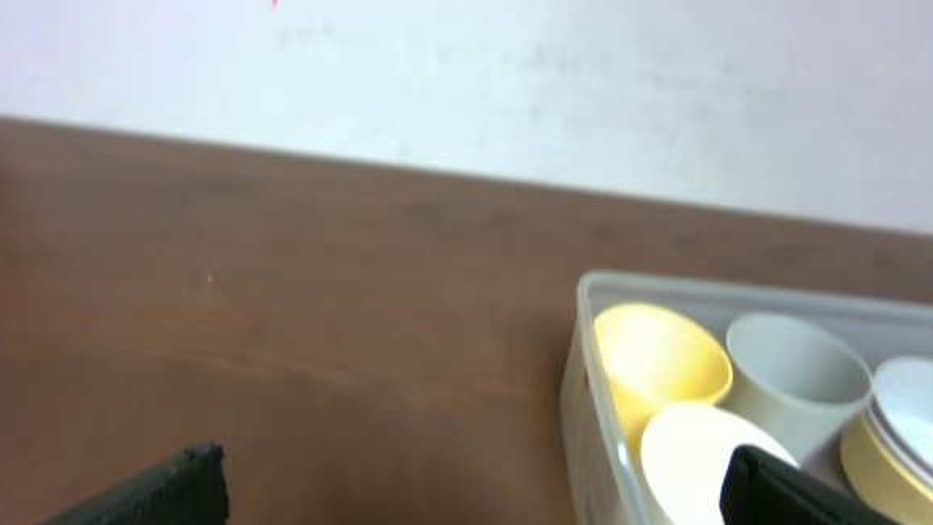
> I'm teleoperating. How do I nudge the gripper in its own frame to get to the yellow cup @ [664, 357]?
right: 4.6 in; down: 3.9 in; forward: 7.6 in
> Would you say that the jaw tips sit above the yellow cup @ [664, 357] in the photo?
no
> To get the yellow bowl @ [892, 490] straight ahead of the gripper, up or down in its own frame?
down
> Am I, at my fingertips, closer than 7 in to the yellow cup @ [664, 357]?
no
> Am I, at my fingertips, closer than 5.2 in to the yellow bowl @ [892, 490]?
no
